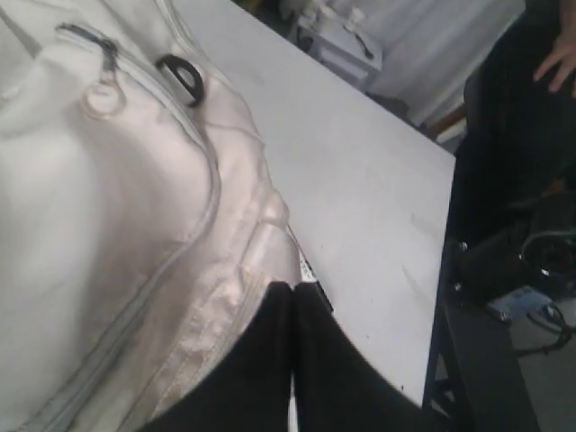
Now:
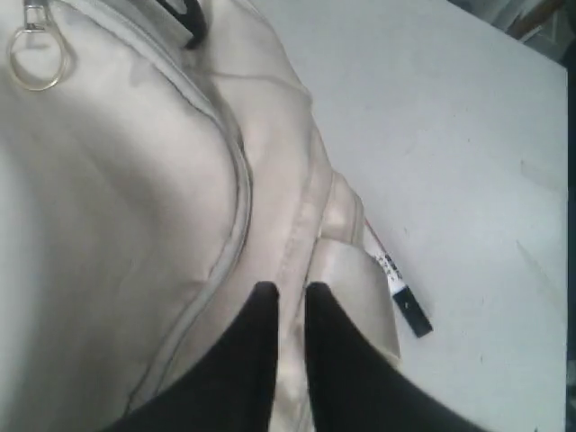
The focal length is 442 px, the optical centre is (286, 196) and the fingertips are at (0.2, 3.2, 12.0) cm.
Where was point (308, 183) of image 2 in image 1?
[256, 190]
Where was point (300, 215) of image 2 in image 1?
[249, 208]
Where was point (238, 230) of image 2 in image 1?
[208, 214]
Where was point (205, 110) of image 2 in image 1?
[198, 142]
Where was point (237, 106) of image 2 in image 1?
[217, 143]
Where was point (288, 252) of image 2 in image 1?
[239, 227]
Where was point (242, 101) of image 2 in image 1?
[221, 140]
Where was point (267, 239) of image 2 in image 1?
[227, 221]
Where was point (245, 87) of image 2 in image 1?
[223, 133]
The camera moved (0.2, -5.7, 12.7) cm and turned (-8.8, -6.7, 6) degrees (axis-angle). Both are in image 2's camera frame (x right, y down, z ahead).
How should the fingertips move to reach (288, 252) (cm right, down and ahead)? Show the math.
Same point in image 1: (239, 227)
Lens distortion: small
Corrected for the turn = (239, 227) rotated by (8.8, 6.7, -6) degrees = (291, 161)
Shift in y = 161 - 252 = -91 px
Pixels from centre = 161 - 196 = -35 px
Depth = (focal length · move down - pixels from centre · move ahead) / shift = (442 · (-5.7) - (-35) · 12.7) / (-91) = (-2519.4 - (-444.5)) / (-91) = -2074.9 / (-91) = 22.8 cm
Right of the camera = (x - centre x) · depth / focal length = (288 - 286) · 22.8 / 442 = 0.1 cm
Down from the camera = (y - centre y) · depth / focal length = (252 - 196) · 22.8 / 442 = 2.9 cm
Offset = (right, down, depth) - fingertips = (0.1, 2.9, 22.8) - (0.2, 3.2, 12.0) = (-0.1, -0.3, 10.8) cm
Is that point where the fingertips would close? no
